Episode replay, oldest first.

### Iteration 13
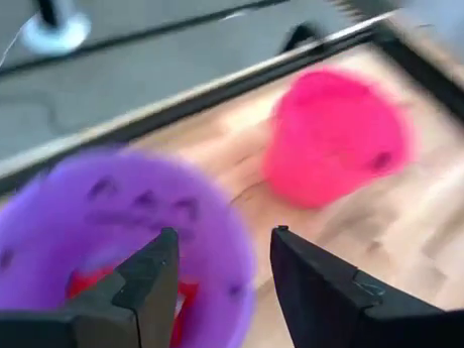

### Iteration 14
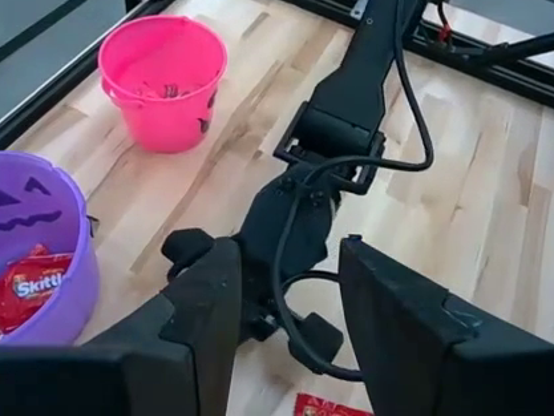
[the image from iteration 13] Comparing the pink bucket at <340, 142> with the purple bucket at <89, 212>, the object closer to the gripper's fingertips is the purple bucket.
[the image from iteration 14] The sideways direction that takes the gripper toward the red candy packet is left.
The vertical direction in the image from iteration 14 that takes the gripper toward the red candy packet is down.
